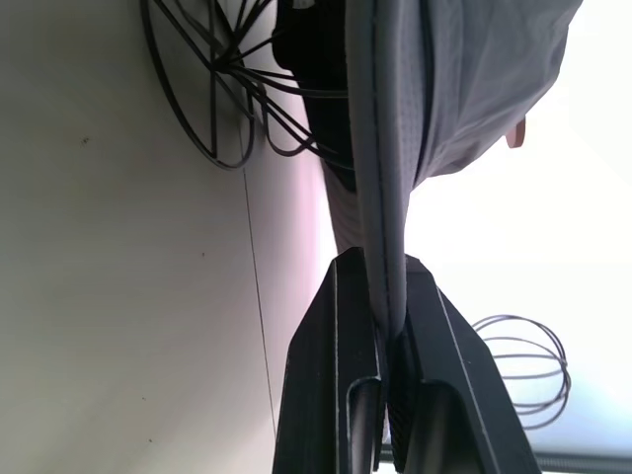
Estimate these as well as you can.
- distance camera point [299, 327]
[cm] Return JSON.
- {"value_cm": 6.7}
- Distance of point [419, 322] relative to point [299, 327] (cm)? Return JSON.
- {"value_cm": 2.0}
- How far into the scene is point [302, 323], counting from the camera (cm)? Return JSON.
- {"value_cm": 6.7}
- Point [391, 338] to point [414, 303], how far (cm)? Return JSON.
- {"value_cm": 0.7}
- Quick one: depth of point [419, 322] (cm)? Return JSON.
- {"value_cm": 6.4}
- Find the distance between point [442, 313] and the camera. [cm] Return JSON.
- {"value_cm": 6.6}
